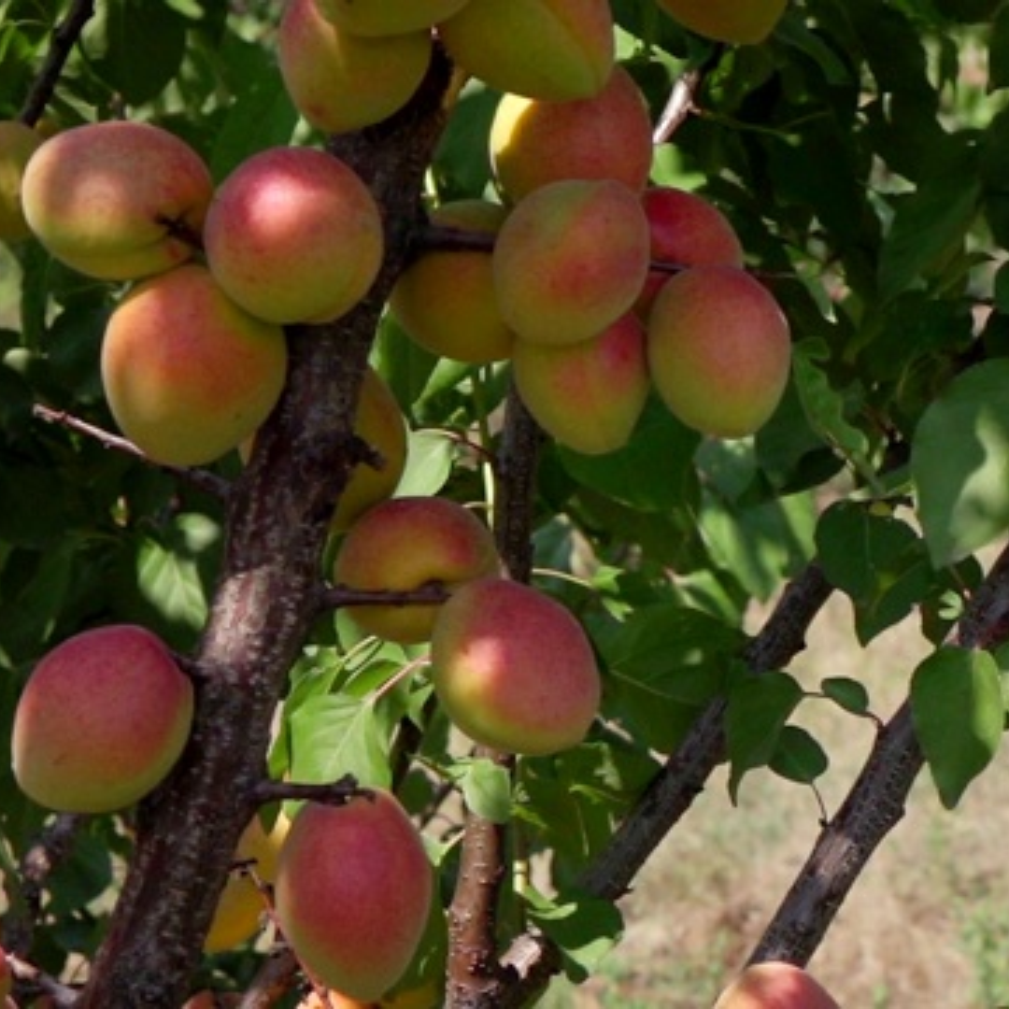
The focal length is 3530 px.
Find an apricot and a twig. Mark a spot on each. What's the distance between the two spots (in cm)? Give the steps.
Apricot: pixel (189, 368), depth ≈ 81.6 cm
Twig: pixel (135, 449), depth ≈ 85.8 cm
Offset across the image ≈ 2.7 cm
Depth offset = 85.8 − 81.6 = 4.2 cm
Distance = √(offset across the image² + depth offset²) = √(2.7² + 4.2²) = 5.0 cm
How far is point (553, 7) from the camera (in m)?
0.826
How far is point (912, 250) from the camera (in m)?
1.197
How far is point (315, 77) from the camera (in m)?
0.811
